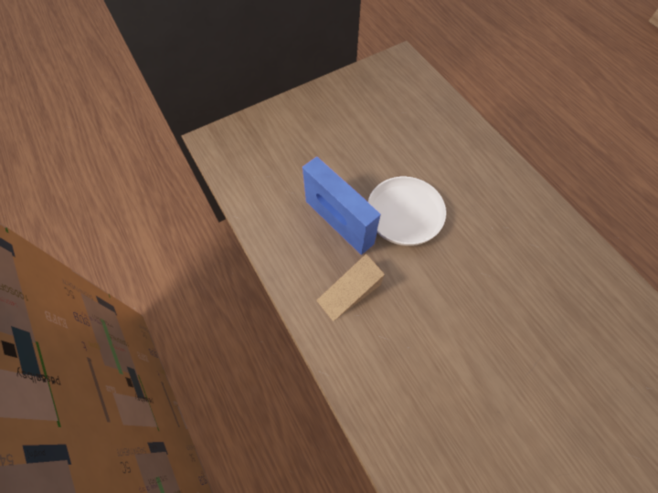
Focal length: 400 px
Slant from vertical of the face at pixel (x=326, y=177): 90°
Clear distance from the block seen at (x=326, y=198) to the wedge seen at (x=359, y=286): 18 millimeters
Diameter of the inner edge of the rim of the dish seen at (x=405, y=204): 124 millimeters
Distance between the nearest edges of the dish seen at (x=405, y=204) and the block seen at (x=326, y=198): 12 millimeters
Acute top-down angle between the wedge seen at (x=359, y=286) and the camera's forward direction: 52°
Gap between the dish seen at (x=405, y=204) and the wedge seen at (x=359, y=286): 52 millimeters
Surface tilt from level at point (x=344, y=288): 25°
